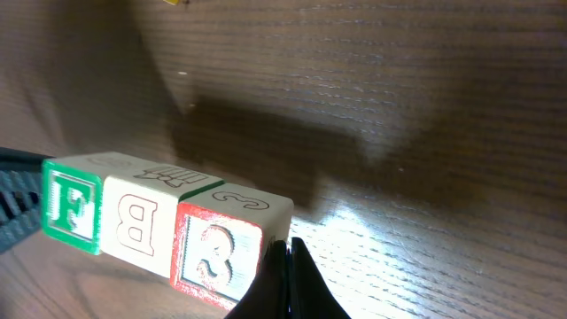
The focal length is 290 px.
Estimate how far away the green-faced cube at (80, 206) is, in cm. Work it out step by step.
Actual size ~ 3.8 cm
Edge pixels: (66, 242), (103, 153)
Apparent size = sqrt((103 - 66)**2 + (242 - 153)**2) = 96 px
Distance = focal length * actual size / apparent size = 290 * 3.8 / 96 = 11.5 cm
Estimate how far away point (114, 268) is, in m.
0.200
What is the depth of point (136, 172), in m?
0.109
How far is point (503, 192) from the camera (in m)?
0.097
